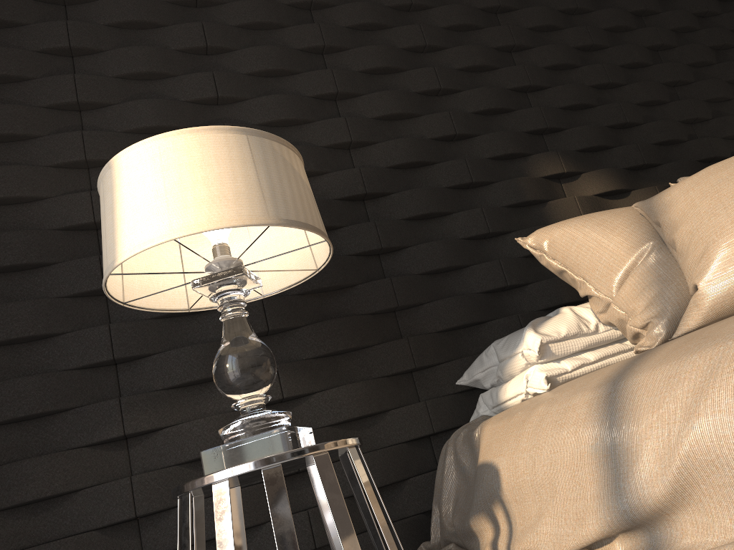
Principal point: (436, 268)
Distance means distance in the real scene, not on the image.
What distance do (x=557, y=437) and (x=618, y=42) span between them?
2.21m

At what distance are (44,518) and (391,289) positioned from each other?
1.06 meters

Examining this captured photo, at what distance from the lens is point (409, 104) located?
2.28 m

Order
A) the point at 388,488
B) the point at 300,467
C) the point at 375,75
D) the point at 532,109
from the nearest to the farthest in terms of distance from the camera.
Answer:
the point at 300,467 < the point at 388,488 < the point at 375,75 < the point at 532,109

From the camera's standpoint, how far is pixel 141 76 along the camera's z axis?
1.99 meters

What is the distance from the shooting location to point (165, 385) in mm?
1669

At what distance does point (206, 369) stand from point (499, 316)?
0.93 m

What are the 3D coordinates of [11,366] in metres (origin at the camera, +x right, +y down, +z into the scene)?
(-1.07, 0.25, 1.58)

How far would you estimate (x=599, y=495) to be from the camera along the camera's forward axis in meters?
1.03

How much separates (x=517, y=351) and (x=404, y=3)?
5.03 ft

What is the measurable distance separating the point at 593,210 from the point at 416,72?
0.84 meters

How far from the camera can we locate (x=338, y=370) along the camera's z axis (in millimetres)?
1860

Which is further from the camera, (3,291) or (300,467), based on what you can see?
(3,291)

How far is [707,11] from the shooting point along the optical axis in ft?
10.3

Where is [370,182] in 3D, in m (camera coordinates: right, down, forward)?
(-0.22, -0.29, 2.10)

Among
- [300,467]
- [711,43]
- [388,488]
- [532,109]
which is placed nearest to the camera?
[300,467]

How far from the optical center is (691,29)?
304cm

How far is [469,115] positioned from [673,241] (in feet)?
3.83

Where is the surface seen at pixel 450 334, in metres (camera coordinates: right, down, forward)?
(0.05, 0.21, 2.02)

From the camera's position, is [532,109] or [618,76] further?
[618,76]

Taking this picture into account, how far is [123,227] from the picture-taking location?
117 cm

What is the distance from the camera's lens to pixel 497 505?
140 centimetres

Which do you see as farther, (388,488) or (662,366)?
(388,488)
